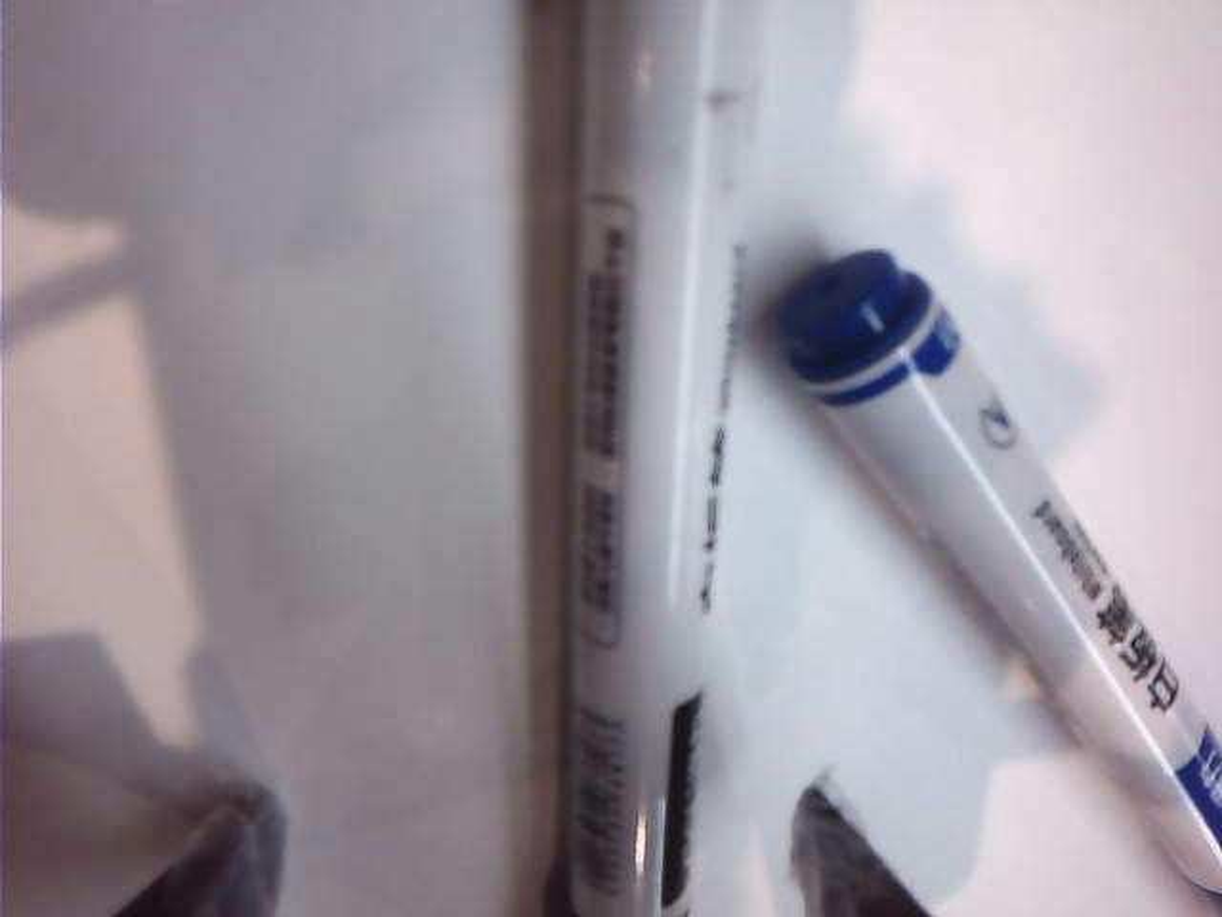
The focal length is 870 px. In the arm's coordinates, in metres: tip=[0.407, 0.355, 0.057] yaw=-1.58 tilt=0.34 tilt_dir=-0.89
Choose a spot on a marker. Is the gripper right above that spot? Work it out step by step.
Marker: pixel (669, 90)
Spot straight below the gripper: (528, 739)
Offset right in the picture ≈ 0.011 m
Offset up in the picture ≈ 0.071 m
Picture right, in the arm's axes = (cos(yaw), sin(yaw)) = (cos(-1.58), sin(-1.58)) = (-0.009, -1.000)
Picture up, in the arm's axes = (-sin(yaw), cos(yaw)) = (1.000, -0.009)
Move = offset right × picture right + offset up × picture up = 0.011 × (-0.009, -1.000) + 0.071 × (1.000, -0.009) = (0.071, -0.012) m
New position = tip + move = (0.407, 0.355) + (0.071, -0.012) = (0.478, 0.343) m
Distance to move = √(0.071² + (-0.012)²) = 0.072 m
Lined up (within 0.02 m)? 0.072 ≥ 0.02, so no
